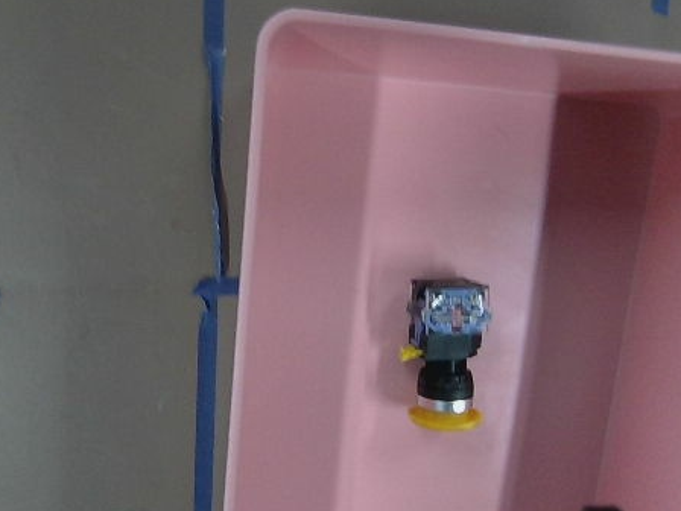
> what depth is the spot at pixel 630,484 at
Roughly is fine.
403 millimeters
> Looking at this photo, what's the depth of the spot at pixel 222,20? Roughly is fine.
338 millimeters
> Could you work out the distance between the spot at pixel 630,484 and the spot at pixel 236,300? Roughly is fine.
245 millimeters
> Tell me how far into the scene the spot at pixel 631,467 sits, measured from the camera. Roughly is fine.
402 millimeters
